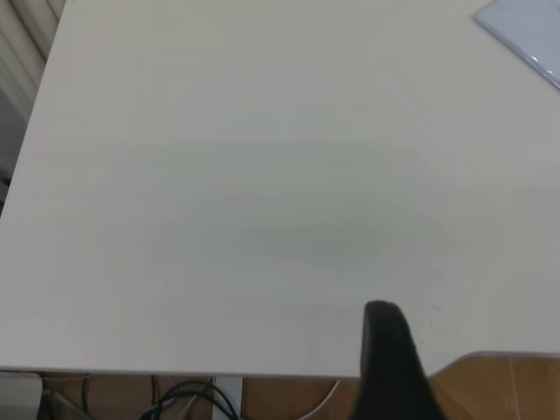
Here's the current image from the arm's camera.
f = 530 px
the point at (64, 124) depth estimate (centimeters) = 57.7
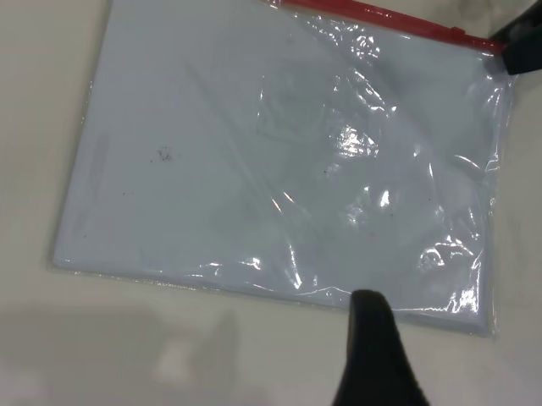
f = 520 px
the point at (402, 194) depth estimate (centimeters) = 37.6
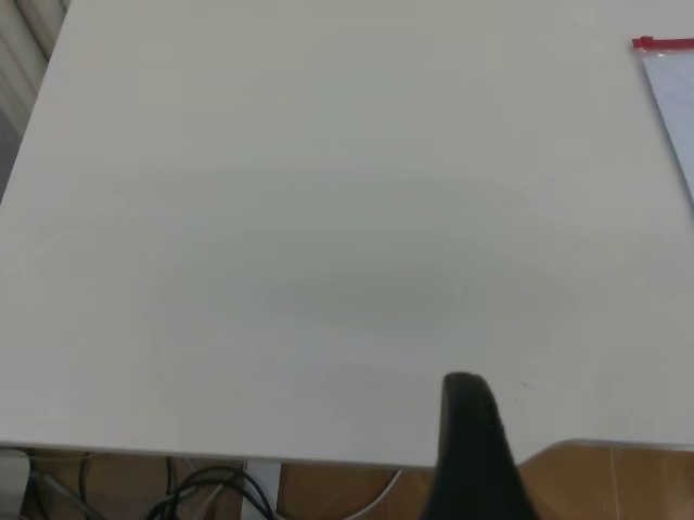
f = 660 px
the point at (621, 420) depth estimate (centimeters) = 45.1
